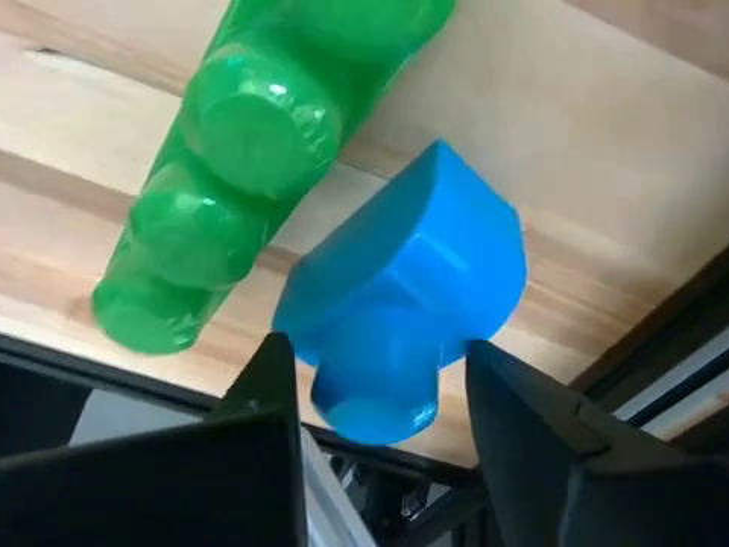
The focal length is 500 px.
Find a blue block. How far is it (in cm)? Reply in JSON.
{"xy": [404, 289], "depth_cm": 9.7}
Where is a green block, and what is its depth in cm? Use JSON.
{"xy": [252, 145], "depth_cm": 8.2}
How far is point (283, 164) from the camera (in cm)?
8.4
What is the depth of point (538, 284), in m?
0.148
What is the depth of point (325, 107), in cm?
8.0
